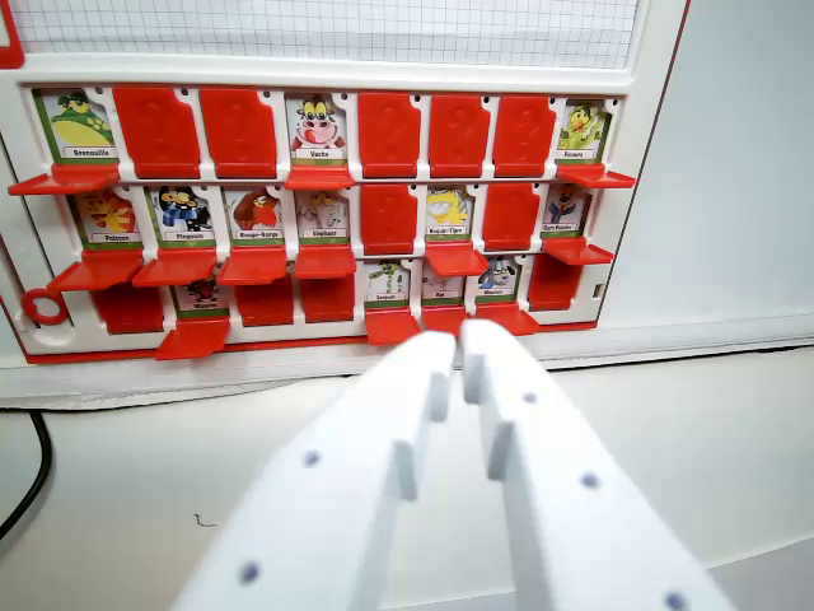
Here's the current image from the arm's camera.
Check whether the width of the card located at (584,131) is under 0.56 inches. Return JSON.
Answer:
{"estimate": false}
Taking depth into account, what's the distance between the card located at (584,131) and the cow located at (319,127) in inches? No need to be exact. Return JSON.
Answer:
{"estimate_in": 5}
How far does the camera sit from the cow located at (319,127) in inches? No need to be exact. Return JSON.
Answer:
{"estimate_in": 8}
